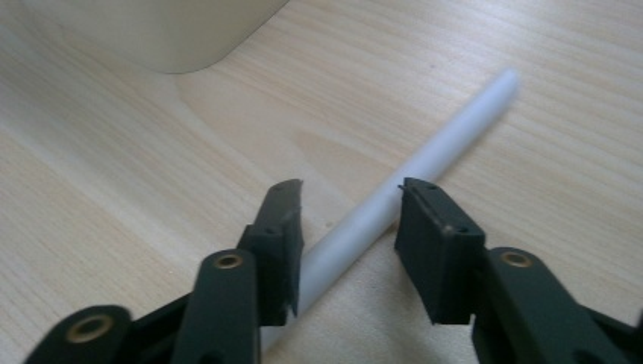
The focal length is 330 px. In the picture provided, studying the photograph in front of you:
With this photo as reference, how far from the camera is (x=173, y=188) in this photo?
12.2 cm

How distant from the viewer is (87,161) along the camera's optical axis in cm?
12.8

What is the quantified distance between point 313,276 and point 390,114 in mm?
75

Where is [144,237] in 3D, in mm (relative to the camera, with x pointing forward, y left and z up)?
(114, 61, -19)

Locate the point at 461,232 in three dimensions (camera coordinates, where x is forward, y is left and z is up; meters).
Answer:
(0.068, -0.029, -0.011)

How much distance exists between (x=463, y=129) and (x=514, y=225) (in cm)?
3.9

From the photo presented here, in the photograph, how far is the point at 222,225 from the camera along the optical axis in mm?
115

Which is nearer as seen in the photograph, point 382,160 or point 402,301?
point 402,301

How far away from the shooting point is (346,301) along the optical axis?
0.103m

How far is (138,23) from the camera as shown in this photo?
0.413 feet

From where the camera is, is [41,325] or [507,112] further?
[507,112]

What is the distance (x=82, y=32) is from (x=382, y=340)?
0.621 ft

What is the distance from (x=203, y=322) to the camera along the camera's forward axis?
0.051m

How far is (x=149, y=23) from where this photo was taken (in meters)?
0.126

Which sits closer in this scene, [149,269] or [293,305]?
[293,305]

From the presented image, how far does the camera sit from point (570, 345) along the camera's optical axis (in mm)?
47

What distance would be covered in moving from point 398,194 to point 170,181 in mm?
84

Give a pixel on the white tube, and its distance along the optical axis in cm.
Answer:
(423, 163), 11.8 cm
